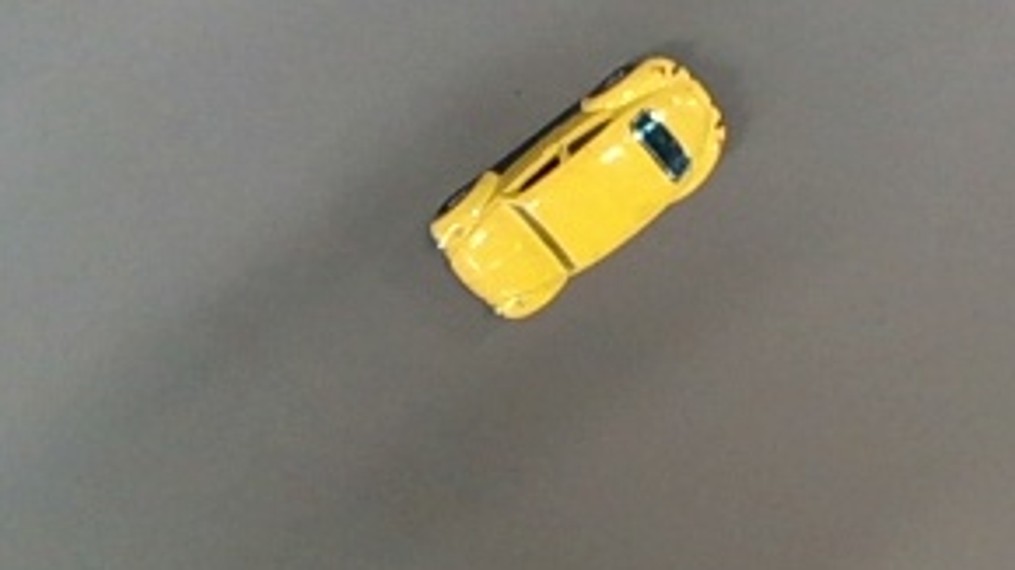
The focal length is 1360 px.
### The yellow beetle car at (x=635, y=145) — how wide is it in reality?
4.7 centimeters

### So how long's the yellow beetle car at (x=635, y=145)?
10.6 centimeters

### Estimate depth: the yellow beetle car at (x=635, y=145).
45.4 centimeters

